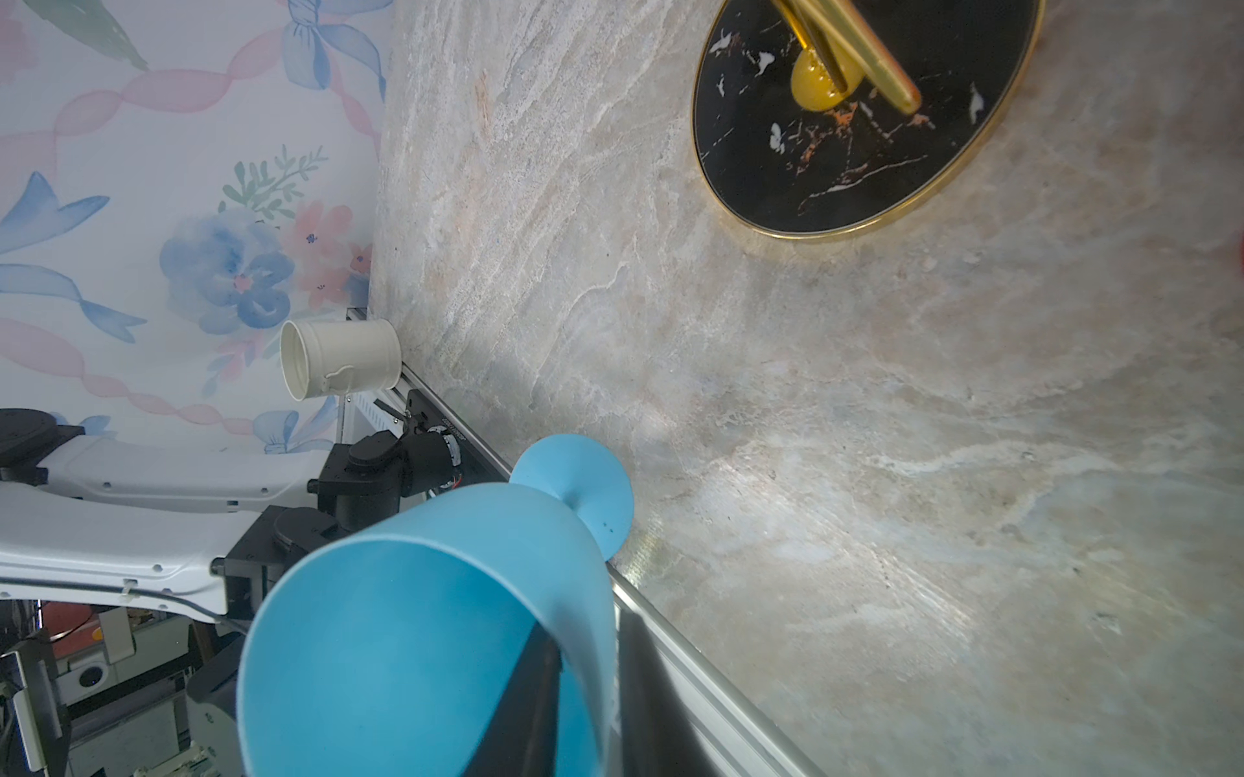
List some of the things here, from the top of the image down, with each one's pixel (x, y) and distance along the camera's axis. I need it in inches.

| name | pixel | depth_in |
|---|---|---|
| black marble round tray | [783, 168] | 9.5 |
| white cup | [319, 359] | 20.1 |

